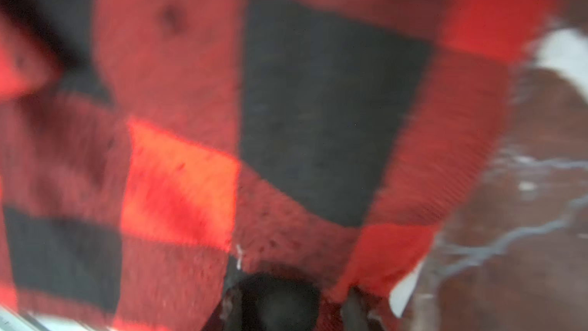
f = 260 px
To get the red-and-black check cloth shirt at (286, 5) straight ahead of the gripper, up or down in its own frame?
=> Up
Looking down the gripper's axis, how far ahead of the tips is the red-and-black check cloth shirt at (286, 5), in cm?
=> 1.5 centimeters
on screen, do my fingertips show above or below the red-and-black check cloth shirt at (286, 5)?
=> Below
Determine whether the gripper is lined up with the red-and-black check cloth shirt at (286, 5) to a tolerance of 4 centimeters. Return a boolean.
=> False
